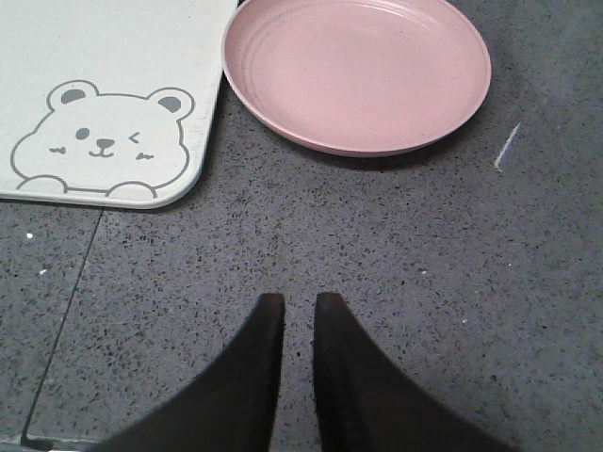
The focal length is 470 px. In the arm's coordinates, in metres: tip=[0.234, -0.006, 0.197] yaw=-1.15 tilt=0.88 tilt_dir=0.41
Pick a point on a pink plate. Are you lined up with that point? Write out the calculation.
Pink plate: pixel (349, 77)
Spot straight below the gripper: (292, 402)
Offset right in the image ≈ 0.039 m
Offset up in the image ≈ 0.238 m
Image right, in the arm's axes = (cos(yaw), sin(yaw)) = (cos(-1.15), sin(-1.15)) = (0.408, -0.913)
Image up, in the arm's axes = (-sin(yaw), cos(yaw)) = (0.913, 0.408)
Move = offset right × image right + offset up × image up = 0.039 × (0.408, -0.913) + 0.238 × (0.913, 0.408) = (0.233, 0.061) m
Goal = tip + move = (0.234, -0.006) + (0.233, 0.061) = (0.467, 0.055) m
Length of the move = √(0.233² + 0.061²) = 0.241 m
Lined up (within 0.02 m)? 0.241 ≥ 0.02, so no
